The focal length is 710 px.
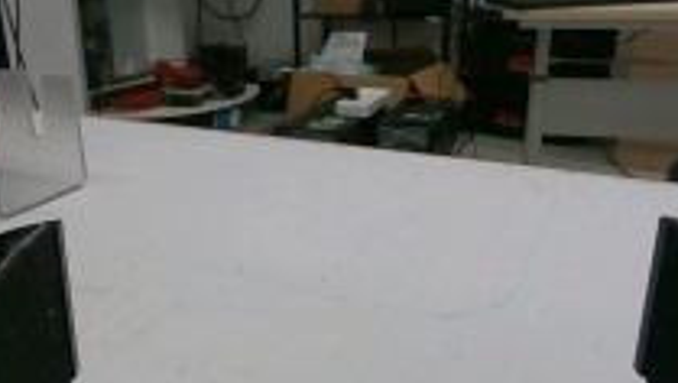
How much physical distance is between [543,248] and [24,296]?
0.280 metres

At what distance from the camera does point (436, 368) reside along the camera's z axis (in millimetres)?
236

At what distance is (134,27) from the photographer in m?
3.034

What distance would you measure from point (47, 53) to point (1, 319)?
2503 millimetres

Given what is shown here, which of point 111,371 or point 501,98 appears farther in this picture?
point 501,98

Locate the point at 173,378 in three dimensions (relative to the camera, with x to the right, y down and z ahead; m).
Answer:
(-0.055, 0.062, 0.227)

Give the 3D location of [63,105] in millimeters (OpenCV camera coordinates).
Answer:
(-161, -50, 401)

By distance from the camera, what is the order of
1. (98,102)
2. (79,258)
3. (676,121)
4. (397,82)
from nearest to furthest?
(79,258) → (676,121) → (397,82) → (98,102)

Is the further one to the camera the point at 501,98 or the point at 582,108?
the point at 501,98

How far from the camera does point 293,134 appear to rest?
1.745 metres

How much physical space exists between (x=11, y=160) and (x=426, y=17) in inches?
112.64

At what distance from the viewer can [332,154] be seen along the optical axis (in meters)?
0.480

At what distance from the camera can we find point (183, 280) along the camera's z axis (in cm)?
29.7

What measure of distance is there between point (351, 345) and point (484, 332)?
50 mm

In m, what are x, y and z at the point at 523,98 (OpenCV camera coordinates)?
(0.718, -0.360, 2.865)

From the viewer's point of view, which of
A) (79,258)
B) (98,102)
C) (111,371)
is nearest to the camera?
(111,371)

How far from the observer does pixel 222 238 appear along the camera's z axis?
1.119ft

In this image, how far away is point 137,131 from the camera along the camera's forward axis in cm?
54.1

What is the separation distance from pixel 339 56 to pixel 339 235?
2.637m

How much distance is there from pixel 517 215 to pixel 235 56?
3.121m

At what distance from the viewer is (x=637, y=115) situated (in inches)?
73.41

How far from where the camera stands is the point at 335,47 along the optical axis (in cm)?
295.5

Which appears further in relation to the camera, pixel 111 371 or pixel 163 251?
pixel 163 251
